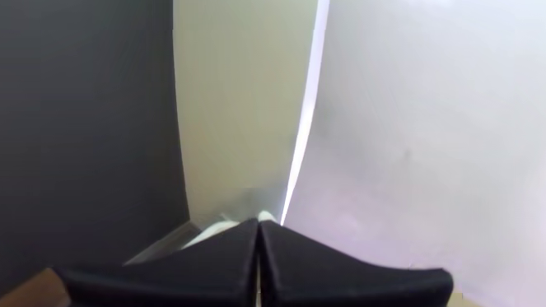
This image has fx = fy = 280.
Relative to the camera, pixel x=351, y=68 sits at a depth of 57.3 cm.
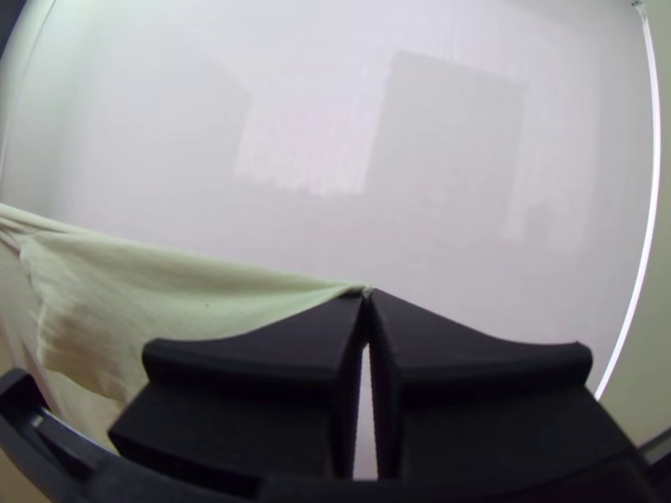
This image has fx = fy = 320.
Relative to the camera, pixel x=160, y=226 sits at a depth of 43.0 cm.
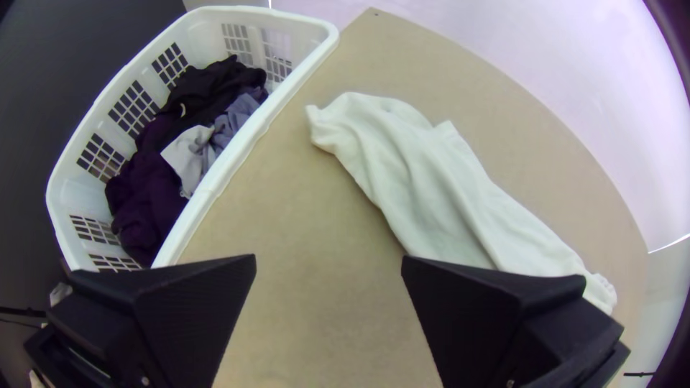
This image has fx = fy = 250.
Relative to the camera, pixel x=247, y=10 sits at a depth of 36.7 cm.
